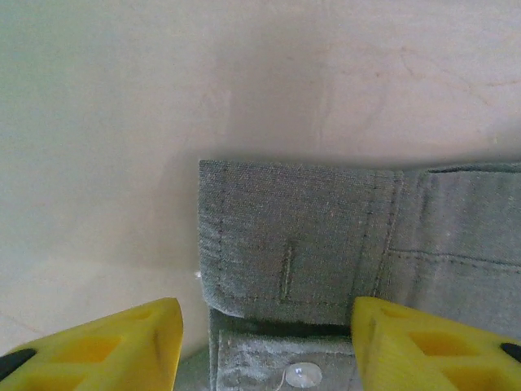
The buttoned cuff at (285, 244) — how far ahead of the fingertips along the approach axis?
5 mm.
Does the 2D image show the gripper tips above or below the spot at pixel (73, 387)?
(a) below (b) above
b
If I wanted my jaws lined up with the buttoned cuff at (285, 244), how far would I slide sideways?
Right by 5 mm.
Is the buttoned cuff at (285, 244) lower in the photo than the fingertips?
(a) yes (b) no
b
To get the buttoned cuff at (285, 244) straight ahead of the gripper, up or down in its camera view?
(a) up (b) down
a
